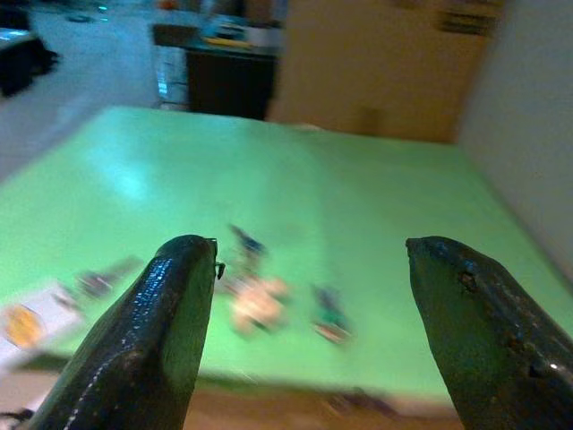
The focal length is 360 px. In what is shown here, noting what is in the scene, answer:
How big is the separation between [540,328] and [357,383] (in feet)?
0.758

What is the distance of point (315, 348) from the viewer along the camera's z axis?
28.4 cm

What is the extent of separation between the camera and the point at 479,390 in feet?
0.228

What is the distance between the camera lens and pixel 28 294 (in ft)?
0.961

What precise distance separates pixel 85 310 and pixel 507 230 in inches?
18.43

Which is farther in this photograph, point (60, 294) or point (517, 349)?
point (60, 294)

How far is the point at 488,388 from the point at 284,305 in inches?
9.88

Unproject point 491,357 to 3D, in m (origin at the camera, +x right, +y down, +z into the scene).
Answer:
(0.037, 0.026, 0.065)

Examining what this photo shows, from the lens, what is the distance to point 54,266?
12.70 inches

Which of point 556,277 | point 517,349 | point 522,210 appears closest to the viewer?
point 517,349

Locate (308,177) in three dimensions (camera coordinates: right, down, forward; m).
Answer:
(0.029, -0.048, 0.499)

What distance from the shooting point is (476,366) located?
2.74 inches

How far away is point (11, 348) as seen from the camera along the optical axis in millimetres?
255

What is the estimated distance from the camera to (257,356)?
0.898 ft

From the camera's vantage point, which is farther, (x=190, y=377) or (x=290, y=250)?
(x=290, y=250)

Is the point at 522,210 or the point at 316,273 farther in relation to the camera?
the point at 522,210

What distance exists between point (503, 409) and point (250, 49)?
40.11 inches

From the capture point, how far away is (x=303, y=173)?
0.506 m

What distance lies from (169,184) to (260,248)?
167 mm

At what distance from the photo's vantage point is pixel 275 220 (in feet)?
1.344

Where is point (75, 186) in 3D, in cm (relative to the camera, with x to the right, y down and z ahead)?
(-25.5, -3.1, 43.1)

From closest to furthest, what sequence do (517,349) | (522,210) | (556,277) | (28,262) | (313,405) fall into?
(517,349) < (313,405) < (28,262) < (556,277) < (522,210)

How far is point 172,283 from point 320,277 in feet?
0.923
